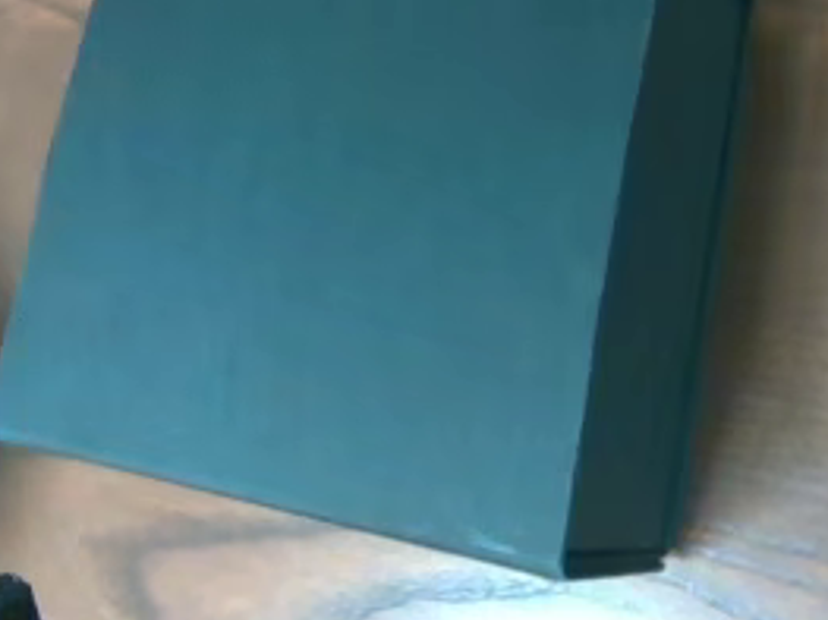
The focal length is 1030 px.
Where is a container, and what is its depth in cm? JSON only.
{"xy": [376, 206], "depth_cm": 26.8}
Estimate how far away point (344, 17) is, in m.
0.287
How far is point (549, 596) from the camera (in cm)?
31.5
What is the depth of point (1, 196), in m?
0.468
